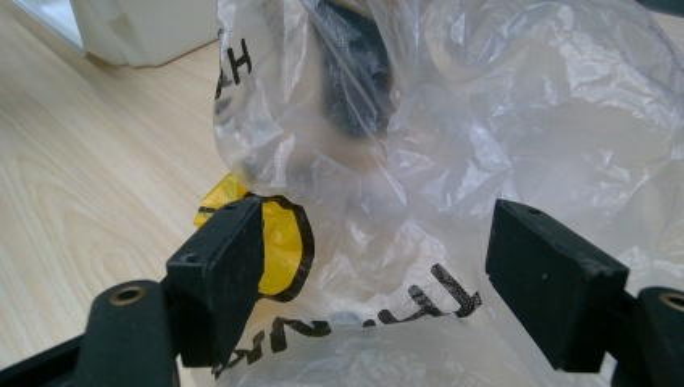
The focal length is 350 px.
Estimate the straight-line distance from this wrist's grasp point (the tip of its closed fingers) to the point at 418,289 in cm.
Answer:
8.5

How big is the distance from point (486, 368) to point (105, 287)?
0.661ft

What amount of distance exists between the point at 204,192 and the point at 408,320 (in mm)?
153

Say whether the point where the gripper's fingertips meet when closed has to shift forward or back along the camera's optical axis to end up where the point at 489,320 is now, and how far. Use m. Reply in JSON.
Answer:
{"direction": "forward", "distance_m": 0.058}

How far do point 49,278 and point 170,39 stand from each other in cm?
23.1

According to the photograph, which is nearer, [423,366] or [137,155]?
[423,366]

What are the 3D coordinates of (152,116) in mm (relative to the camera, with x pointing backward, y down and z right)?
(-289, -63, -156)

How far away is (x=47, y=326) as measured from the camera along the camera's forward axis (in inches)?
7.12

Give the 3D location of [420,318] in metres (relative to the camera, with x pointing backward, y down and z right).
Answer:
(-0.172, 0.062, 0.039)

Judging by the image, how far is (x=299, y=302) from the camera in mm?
178

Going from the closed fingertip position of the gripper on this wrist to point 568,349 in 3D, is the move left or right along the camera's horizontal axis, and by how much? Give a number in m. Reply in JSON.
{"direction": "right", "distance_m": 0.038}

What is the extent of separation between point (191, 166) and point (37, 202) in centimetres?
10.2

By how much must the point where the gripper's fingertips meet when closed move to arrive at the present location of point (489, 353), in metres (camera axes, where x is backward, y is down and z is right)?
(-0.049, 0.068, 0.060)

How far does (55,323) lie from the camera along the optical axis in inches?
7.16

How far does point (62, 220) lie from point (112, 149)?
66 millimetres

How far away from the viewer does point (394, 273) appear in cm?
18.5

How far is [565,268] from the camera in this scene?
0.071m

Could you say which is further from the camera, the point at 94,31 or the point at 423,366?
the point at 94,31

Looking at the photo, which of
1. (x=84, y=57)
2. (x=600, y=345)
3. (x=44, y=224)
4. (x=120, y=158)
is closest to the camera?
(x=600, y=345)

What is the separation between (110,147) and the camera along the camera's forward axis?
26.7 centimetres

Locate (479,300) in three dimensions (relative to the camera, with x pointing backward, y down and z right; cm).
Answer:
(-17.5, 5.4, 6.9)

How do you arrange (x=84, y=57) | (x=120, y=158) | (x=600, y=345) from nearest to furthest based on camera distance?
(x=600, y=345) → (x=120, y=158) → (x=84, y=57)

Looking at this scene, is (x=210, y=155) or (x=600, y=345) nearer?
(x=600, y=345)

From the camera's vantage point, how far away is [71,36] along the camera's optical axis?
37.9cm

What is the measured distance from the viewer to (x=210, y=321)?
0.068m

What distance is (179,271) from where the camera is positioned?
6.5 centimetres

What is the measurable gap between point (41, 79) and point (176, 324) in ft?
1.294
